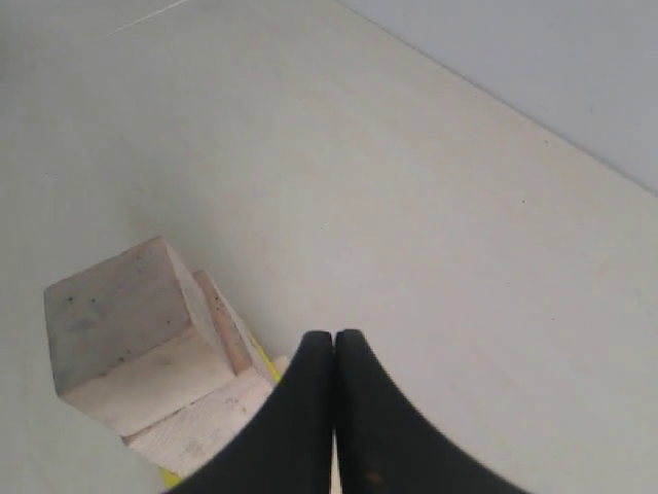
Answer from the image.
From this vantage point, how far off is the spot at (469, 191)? 45.2cm
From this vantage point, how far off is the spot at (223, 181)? 51.8cm
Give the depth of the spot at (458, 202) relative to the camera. 44.8cm
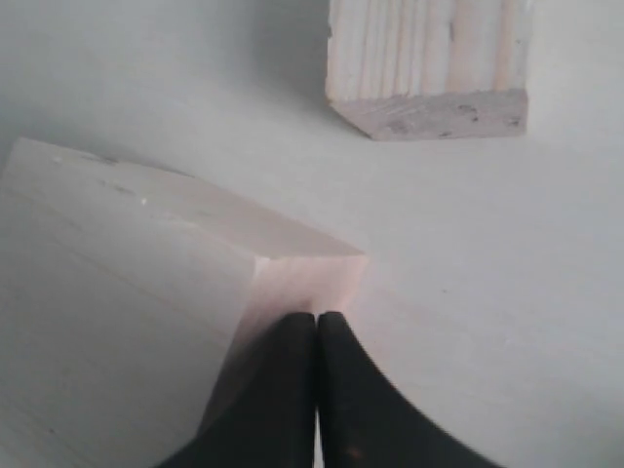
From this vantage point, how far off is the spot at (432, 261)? 16.2cm
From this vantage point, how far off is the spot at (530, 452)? 14.6cm
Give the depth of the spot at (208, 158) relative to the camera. 20.2cm
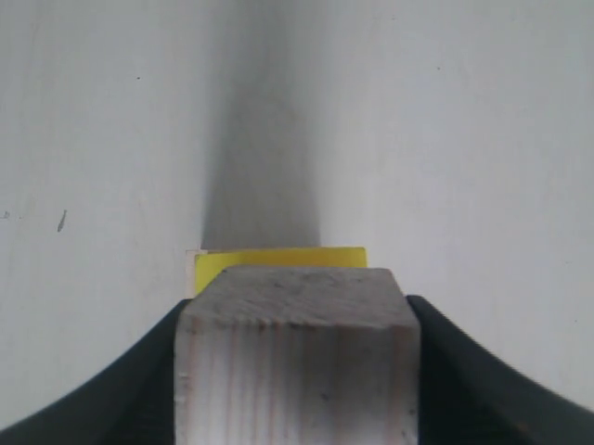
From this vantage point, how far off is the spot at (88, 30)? 30.6cm
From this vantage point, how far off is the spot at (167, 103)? 30.6cm
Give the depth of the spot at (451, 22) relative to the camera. 34.3cm
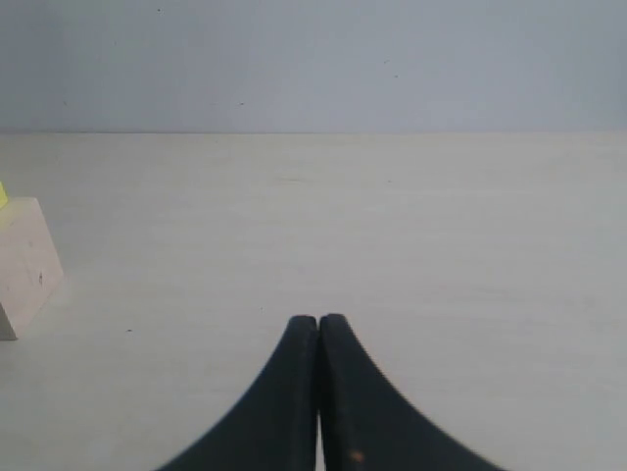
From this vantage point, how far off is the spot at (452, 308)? 38.7cm
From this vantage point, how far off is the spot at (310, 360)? 9.3cm
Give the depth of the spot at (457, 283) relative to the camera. 41.3cm
